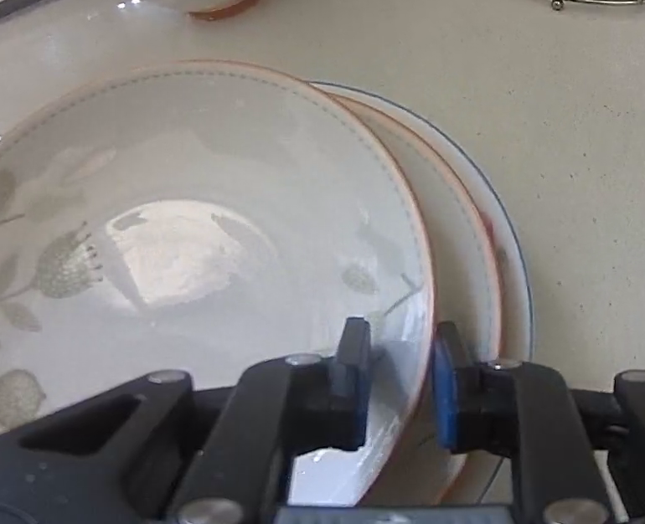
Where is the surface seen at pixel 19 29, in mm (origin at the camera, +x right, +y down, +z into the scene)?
(-227, -161, 393)

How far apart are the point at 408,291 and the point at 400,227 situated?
19mm

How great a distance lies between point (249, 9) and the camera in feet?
1.068

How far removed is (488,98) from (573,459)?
0.700ft

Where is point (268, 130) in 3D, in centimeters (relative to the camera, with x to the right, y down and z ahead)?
(-1.7, -4.0, 18.6)

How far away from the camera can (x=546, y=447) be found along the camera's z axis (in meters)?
0.069

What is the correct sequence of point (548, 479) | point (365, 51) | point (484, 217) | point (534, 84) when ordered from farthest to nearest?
point (365, 51)
point (534, 84)
point (484, 217)
point (548, 479)

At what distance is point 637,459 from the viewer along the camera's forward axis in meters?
0.071

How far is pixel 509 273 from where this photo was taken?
15.3 cm

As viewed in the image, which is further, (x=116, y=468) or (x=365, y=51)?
(x=365, y=51)

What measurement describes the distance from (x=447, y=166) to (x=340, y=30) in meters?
0.164

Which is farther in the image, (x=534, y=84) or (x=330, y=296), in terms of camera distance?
(x=534, y=84)

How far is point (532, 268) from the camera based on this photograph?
21.1cm

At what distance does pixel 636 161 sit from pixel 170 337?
0.186 m

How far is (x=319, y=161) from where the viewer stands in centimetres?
18.0

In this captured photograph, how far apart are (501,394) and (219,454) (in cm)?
4.5

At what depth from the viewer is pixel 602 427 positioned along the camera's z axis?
0.082 metres

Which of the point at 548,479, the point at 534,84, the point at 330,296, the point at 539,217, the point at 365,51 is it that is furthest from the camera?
the point at 365,51

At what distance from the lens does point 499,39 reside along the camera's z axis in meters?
0.267

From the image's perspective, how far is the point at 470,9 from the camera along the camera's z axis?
0.925 ft

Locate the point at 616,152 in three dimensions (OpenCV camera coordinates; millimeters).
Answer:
(116, -42, 223)

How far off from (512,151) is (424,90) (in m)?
0.052
